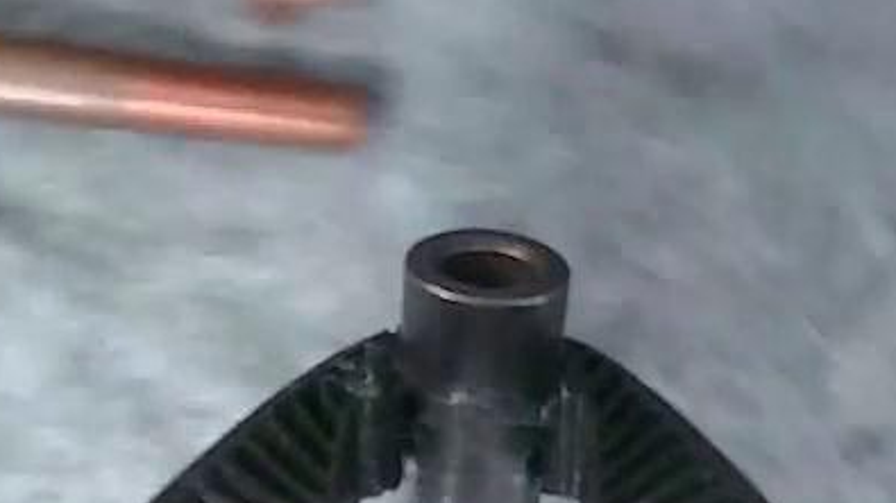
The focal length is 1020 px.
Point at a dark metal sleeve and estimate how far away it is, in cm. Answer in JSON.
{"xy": [484, 295], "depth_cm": 10.3}
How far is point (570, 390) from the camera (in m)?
0.113
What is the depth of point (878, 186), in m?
0.132
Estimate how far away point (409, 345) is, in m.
0.109
